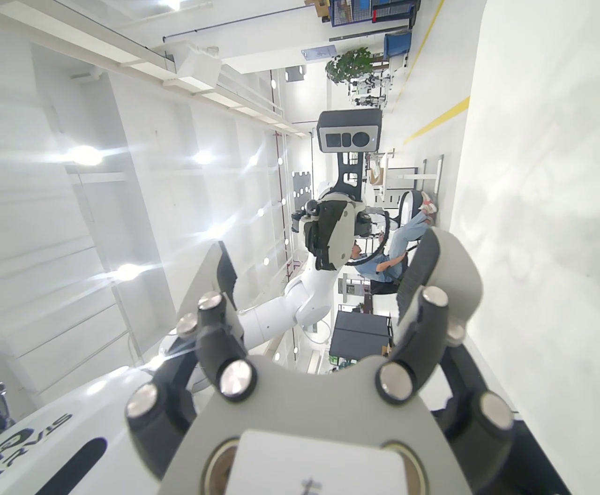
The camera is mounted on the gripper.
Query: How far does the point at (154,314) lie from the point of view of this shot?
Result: Approximately 4.24 metres.
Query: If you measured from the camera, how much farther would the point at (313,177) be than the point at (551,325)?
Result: Approximately 7.22 metres.
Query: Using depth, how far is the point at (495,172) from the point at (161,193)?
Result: Approximately 5.10 metres.
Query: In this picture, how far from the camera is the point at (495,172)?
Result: Approximately 0.31 metres.
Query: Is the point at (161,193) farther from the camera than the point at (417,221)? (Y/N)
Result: Y.
